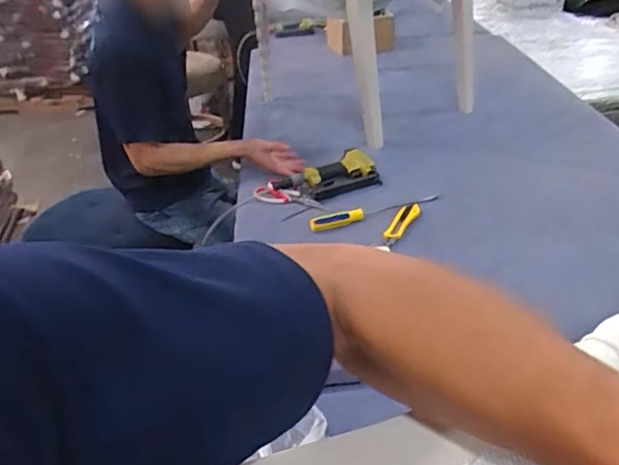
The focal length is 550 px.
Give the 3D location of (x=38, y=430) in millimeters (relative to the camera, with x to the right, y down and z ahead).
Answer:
(-91, 66, 192)

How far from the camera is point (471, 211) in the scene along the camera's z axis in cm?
121.6

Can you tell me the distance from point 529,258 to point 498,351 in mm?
994

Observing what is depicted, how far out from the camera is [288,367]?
264mm

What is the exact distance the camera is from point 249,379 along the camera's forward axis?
0.834 ft

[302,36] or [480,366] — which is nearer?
[480,366]

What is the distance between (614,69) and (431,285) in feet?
7.884

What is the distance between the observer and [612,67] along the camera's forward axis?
2256 millimetres

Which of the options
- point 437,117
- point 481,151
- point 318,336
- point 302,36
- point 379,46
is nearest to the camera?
point 318,336

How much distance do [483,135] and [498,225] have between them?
312mm

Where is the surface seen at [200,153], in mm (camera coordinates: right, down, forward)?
(-269, -196, 1406)

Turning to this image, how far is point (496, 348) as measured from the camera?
0.253 metres

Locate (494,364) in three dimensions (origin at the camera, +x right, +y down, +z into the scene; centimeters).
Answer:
(8.6, 6.1, 25.0)

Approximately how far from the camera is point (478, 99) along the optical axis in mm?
1721

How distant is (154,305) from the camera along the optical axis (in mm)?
229

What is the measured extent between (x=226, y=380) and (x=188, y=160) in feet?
4.140

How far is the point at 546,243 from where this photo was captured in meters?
1.161

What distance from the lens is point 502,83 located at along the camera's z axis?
1.980m

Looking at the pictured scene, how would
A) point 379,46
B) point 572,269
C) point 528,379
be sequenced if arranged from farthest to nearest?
point 379,46
point 572,269
point 528,379

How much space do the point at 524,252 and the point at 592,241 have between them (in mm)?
141

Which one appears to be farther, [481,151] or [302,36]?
[302,36]

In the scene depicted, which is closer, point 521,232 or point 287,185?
point 521,232

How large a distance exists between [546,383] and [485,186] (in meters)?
1.047
